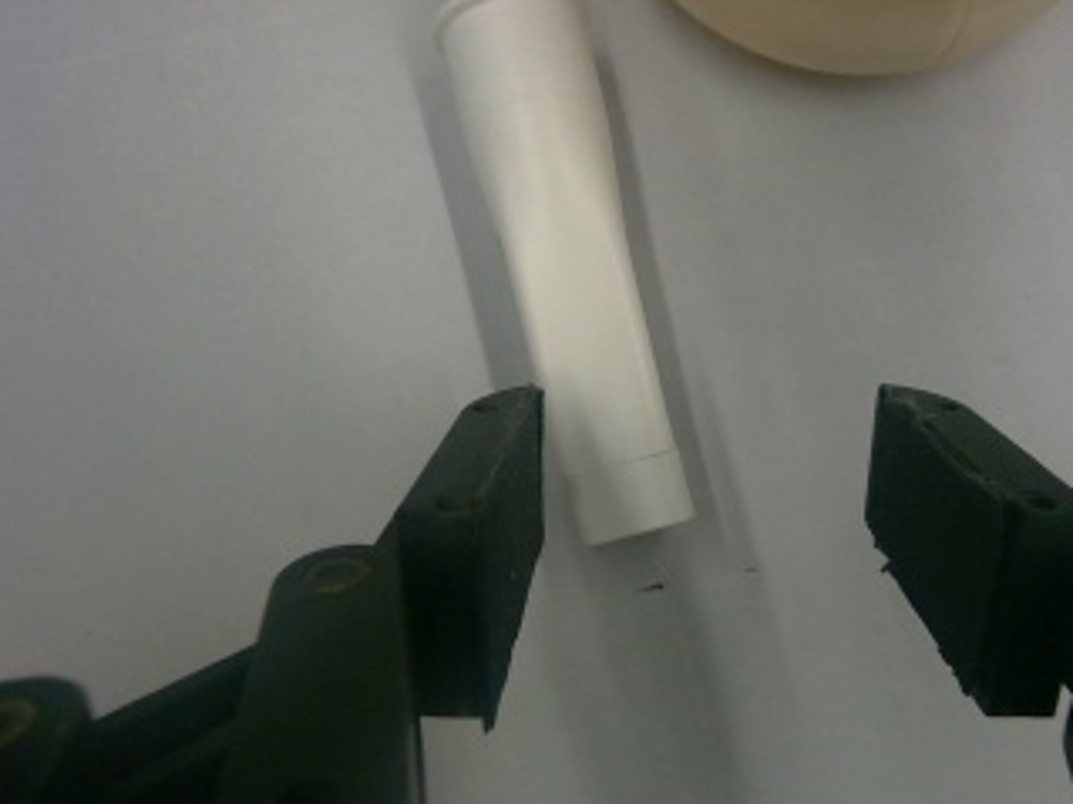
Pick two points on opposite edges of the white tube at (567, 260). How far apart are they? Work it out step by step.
Physical span ≈ 2.0 cm
Edges: (514, 275), (627, 245)
Apparent span = √((627 - 514)² + (275 - 245)²) = 117 px
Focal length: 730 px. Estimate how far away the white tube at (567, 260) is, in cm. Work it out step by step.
Depth = focal length × physical span / apparent span = 730 × 2.0 / 117 = 12.5 cm
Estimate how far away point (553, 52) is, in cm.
12.6
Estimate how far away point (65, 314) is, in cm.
12.6
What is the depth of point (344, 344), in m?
0.13
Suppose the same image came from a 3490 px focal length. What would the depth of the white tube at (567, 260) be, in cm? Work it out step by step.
Depth = focal length × physical span / apparent span = 3490 × 2.0 / 117 = 59.7 cm
